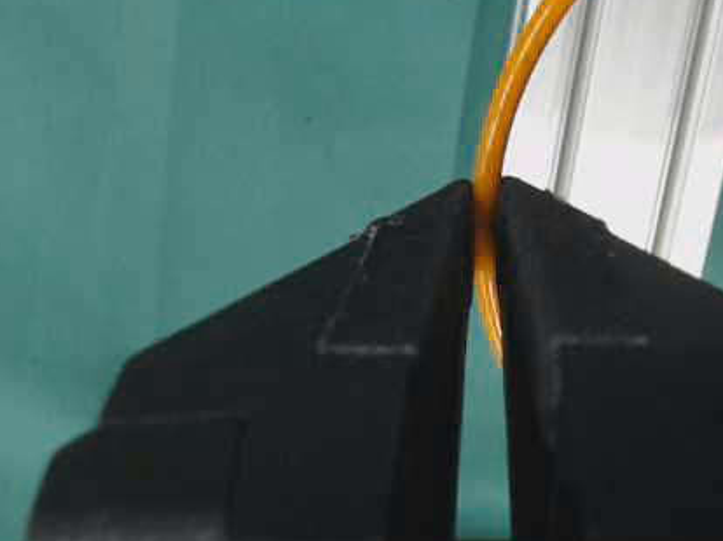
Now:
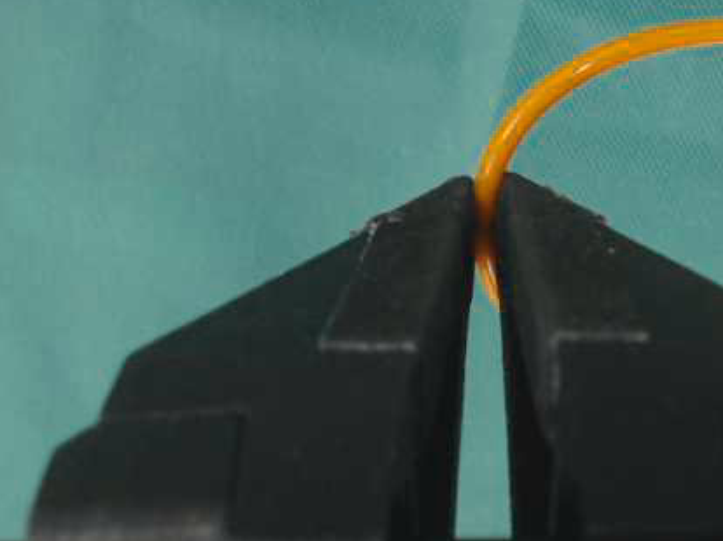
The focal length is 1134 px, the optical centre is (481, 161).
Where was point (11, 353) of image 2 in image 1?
out of view
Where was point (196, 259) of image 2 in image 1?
out of view
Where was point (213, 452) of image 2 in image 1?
on the gripper
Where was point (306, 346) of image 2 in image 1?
on the gripper
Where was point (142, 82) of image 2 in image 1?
out of view
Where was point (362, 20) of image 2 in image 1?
out of view
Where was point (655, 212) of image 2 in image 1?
out of view
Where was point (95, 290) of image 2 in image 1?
out of view
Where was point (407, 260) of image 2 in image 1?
on the gripper
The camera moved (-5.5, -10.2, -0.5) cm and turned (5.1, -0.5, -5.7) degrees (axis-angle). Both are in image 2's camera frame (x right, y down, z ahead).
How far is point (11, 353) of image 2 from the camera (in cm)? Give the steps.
In image 1: out of view, so can't triangulate
Depth by eye ≈ 30.1 cm
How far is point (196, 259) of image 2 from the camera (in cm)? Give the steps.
In image 1: out of view, so can't triangulate
Depth by eye ≈ 29.7 cm
